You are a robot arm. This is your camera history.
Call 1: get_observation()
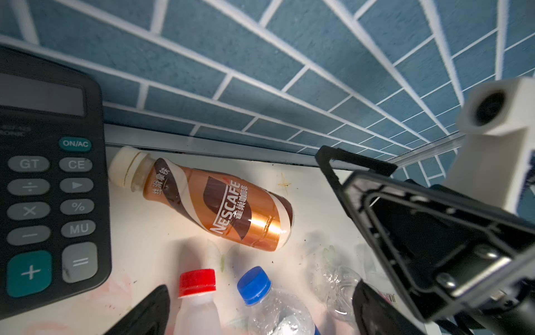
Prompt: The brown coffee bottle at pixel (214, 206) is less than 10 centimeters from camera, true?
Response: No.

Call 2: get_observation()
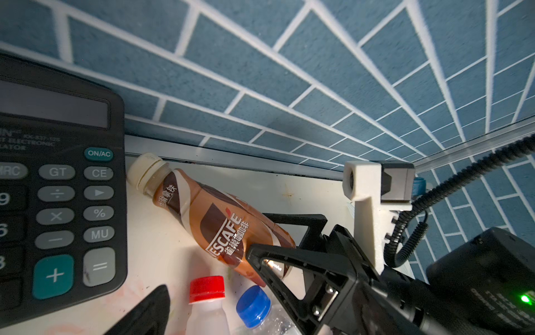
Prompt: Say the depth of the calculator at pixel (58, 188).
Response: 12.7 centimeters.

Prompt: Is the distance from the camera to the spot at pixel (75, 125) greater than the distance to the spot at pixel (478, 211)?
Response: No.

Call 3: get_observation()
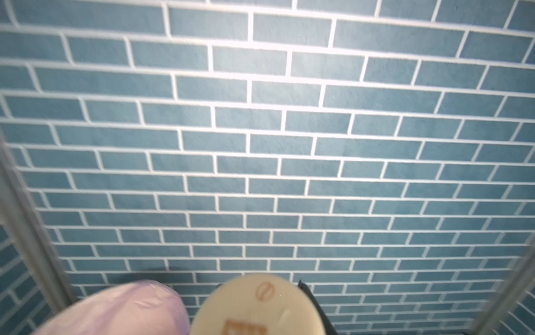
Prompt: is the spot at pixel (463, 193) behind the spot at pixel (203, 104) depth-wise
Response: Yes.

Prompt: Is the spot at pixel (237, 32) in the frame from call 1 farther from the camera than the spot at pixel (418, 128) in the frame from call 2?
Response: No.

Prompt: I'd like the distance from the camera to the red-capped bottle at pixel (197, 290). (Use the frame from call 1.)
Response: 15.2 centimeters.

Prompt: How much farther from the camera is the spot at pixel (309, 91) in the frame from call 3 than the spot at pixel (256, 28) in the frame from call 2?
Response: 18.7 centimeters.

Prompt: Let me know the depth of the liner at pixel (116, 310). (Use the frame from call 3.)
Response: 37.9 centimeters.

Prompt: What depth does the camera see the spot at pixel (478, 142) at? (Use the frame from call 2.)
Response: 48.3 centimeters.

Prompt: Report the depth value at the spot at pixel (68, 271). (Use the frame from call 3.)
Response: 45.1 centimeters.

